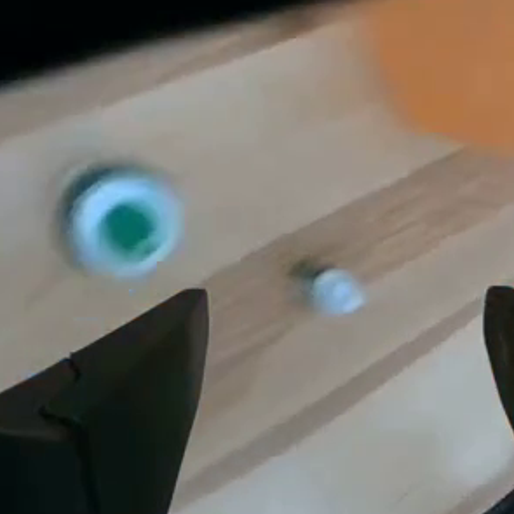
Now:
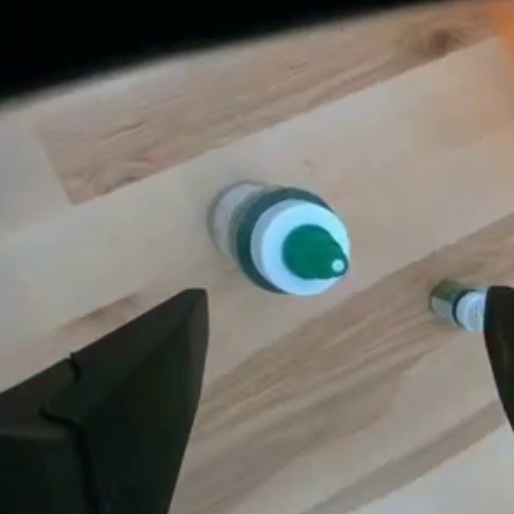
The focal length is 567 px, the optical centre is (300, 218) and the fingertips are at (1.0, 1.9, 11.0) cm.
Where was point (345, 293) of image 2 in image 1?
[205, 272]
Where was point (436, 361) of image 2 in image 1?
[298, 337]
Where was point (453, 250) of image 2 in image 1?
[313, 230]
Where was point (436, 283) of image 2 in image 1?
[297, 261]
